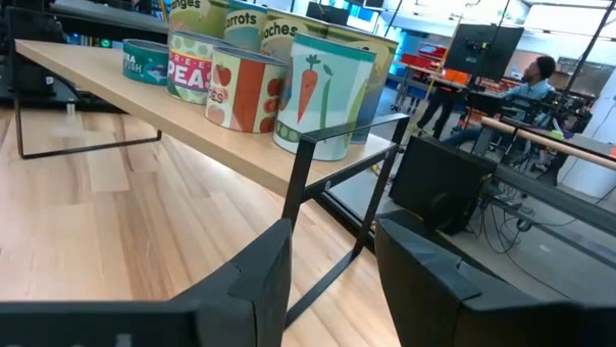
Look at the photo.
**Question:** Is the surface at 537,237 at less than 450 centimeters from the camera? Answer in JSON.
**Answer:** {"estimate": true}

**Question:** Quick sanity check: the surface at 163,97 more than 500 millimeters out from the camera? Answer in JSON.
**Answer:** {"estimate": false}

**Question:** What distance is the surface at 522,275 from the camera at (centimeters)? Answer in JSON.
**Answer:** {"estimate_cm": 225.8}

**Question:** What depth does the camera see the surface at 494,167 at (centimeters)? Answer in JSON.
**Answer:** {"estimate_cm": 247.7}

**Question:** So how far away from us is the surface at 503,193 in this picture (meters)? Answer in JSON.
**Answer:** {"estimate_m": 2.912}

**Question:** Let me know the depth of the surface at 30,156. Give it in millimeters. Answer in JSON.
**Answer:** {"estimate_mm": 418}

